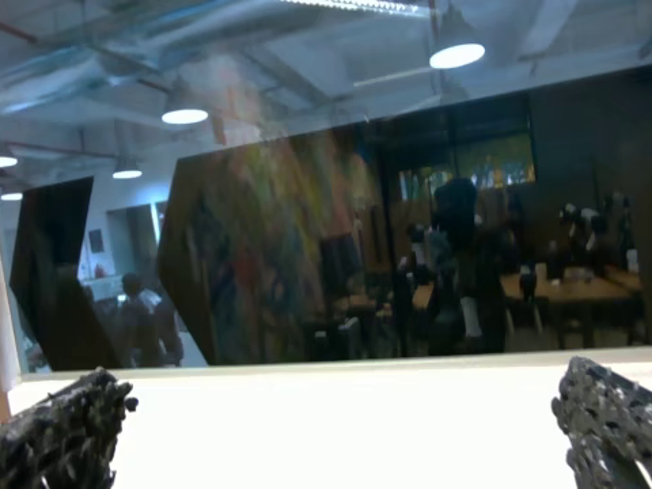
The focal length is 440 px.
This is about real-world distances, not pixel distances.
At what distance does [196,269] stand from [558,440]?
2.407 feet

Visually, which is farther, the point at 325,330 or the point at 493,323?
the point at 325,330

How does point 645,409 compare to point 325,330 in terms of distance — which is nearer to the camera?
point 645,409

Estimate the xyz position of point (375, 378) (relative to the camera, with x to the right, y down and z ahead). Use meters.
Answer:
(0.088, 0.237, 0.780)

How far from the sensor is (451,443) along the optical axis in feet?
2.464

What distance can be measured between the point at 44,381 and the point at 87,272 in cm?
27.7

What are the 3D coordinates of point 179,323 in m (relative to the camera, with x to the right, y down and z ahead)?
(-0.312, 0.170, 0.945)

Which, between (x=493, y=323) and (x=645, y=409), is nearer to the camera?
(x=645, y=409)

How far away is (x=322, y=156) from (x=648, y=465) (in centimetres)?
79.4

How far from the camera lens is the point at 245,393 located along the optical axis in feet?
2.781

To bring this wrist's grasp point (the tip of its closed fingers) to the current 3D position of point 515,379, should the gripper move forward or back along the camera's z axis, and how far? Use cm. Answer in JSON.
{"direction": "forward", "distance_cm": 62.2}

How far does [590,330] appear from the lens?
0.739m

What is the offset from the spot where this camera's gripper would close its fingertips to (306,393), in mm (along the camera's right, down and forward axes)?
(-36, 240, 719)

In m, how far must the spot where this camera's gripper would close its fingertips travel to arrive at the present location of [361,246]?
0.740

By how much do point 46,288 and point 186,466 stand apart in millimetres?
523

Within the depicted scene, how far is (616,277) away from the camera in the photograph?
72.5 cm

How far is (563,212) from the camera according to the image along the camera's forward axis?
741mm

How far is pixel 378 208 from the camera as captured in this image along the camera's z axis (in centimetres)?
81.8

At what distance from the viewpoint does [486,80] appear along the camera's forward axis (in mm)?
754

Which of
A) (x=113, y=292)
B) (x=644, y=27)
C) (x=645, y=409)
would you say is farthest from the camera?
(x=113, y=292)

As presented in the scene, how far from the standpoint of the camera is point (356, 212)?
82.9 centimetres

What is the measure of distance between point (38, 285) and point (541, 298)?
108.0cm

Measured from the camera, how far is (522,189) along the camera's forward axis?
75.5cm

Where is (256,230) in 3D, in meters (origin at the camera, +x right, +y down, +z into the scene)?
(-0.140, -0.029, 0.884)

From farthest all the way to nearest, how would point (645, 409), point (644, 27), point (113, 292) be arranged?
point (113, 292), point (644, 27), point (645, 409)

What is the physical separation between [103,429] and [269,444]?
832 millimetres

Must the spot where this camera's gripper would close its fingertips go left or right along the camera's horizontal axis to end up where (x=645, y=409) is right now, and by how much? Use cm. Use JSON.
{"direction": "right", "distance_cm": 5.2}
